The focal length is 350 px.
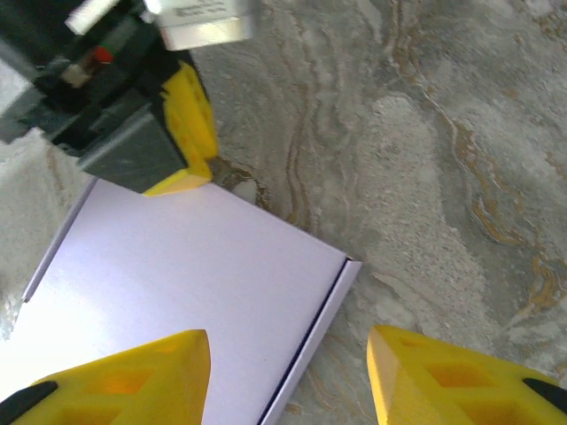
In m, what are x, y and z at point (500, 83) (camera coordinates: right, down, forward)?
(0.142, -0.085, 0.226)

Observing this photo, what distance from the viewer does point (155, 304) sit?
0.716 feet

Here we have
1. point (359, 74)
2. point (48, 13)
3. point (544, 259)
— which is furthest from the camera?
point (359, 74)

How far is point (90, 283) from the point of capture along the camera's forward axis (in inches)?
9.27

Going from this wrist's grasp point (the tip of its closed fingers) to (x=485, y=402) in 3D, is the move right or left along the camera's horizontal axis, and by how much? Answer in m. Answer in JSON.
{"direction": "right", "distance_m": 0.033}

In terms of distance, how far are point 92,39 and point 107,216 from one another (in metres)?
0.13

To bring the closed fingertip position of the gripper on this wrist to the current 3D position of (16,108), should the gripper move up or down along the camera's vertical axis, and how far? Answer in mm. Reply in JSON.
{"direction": "up", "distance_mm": 79}

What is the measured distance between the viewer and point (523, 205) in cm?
20.7

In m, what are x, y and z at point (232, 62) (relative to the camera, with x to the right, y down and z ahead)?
(-0.044, -0.127, 0.291)

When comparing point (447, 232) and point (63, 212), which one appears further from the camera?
point (63, 212)

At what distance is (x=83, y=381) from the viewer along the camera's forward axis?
0.07 meters

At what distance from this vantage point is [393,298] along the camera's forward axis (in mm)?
217

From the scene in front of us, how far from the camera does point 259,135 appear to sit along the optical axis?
0.27m

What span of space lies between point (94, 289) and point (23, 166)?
0.19 meters

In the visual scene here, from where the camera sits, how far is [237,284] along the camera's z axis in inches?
8.14

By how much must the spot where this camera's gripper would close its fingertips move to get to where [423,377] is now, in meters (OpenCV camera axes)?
(0.025, -0.005, -0.029)

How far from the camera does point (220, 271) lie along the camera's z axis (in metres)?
0.21

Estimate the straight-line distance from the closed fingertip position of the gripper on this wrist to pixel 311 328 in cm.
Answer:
10.3

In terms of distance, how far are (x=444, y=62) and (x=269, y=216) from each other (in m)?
0.16

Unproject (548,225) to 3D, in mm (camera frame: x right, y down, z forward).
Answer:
(155, 7, 201)

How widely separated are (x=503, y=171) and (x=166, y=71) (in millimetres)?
211

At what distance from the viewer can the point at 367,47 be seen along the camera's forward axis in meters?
0.26

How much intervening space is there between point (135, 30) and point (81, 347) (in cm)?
19.9

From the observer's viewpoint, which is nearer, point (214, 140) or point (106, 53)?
point (106, 53)

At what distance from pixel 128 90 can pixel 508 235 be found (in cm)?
22.3

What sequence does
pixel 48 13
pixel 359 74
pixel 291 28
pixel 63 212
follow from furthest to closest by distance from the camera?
1. pixel 63 212
2. pixel 291 28
3. pixel 359 74
4. pixel 48 13

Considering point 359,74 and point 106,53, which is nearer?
point 106,53
